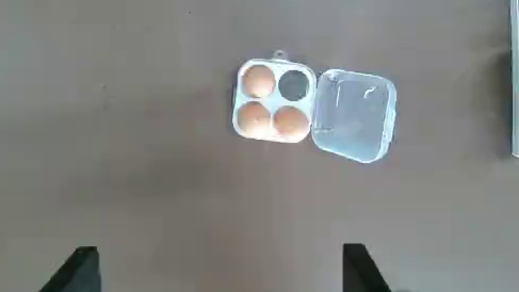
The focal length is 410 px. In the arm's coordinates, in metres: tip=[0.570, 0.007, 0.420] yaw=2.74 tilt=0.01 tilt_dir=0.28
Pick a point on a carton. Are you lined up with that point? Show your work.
Carton: pixel (312, 111)
Spot straight below the gripper: (244, 110)
Offset right in the picture ~ 0.088 m
Offset up in the picture ~ -0.003 m
Picture right, in the arm's axes = (cos(yaw), sin(yaw)) = (cos(2.74), sin(2.74)) = (-0.920, 0.391)
Picture up, in the arm's axes = (-sin(yaw), cos(yaw)) = (-0.391, -0.920)
Move = offset right * picture right + offset up * picture up = 0.088 * (-0.920, 0.391) + (-0.003) * (-0.391, -0.920) = (-0.080, 0.037) m
Target = tip + move = (0.570, 0.007) + (-0.080, 0.037) = (0.490, 0.044) m
Distance to move = sqrt((-0.080)**2 + 0.037**2) = 0.088 m
Lined up (within 0.02 m)? 0.088 >= 0.02, so no
